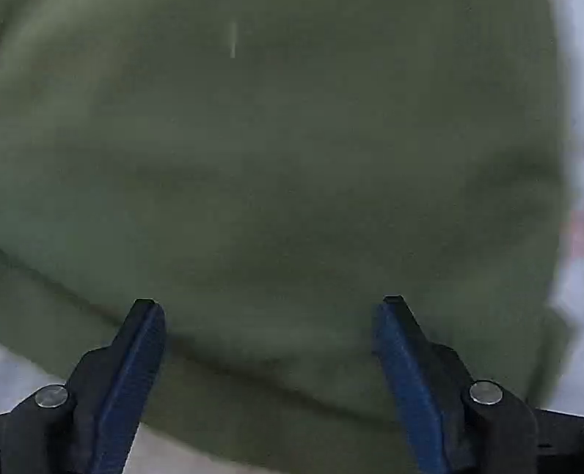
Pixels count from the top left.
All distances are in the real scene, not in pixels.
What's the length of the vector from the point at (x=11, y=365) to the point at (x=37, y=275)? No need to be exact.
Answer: 4 in
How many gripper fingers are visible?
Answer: There are two gripper fingers visible.
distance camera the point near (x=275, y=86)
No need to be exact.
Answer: 6 in
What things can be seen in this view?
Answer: green cloth, two gripper fingers, pale surface
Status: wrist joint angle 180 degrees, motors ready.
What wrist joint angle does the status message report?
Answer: 180 degrees
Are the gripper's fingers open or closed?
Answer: open
